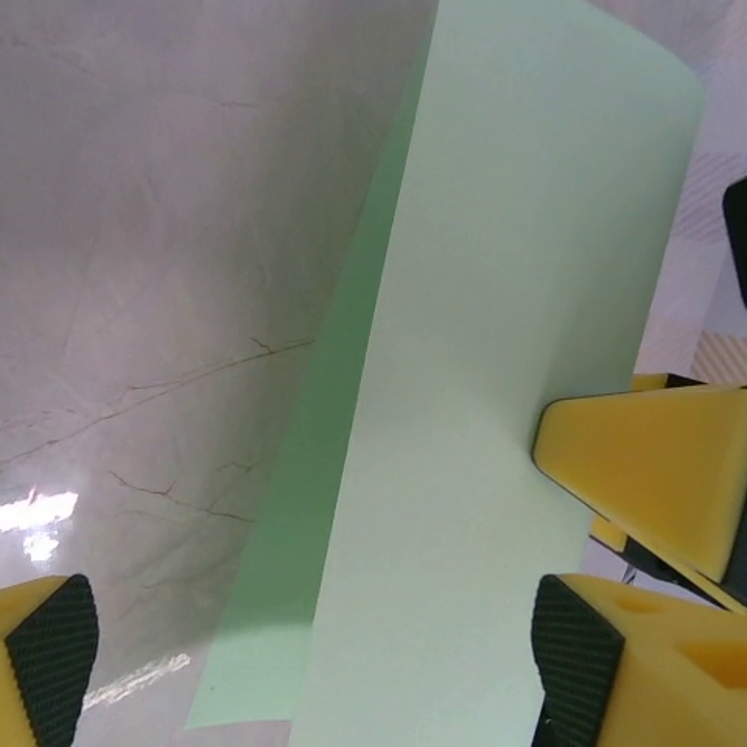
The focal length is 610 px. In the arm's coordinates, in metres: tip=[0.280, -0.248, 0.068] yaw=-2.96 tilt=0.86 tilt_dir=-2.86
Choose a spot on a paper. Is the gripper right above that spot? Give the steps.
Paper: pixel (556, 120)
Going straight down, the gripper lands at: (124, 493)
Gap right in the picture ≈ 0.093 m
Gap up in the picture ≈ 0.069 m
Picture right, in the arm's axes = (cos(yaw), sin(yaw)) = (cos(-2.96), sin(-2.96)) = (-0.984, -0.181)
Picture up, in the arm's axes = (-sin(yaw), cos(yaw)) = (0.181, -0.984)
Move = gap right × picture right + gap up × picture up = 0.093 × (-0.984, -0.181) + 0.069 × (0.181, -0.984) = (-0.079, -0.085) m
New position = tip + move = (0.280, -0.248) + (-0.079, -0.085) = (0.201, -0.333) m
Distance to move = √((-0.079)² + (-0.085)²) = 0.116 m
Lined up (within 0.02 m)? 0.116 ≥ 0.02, so no
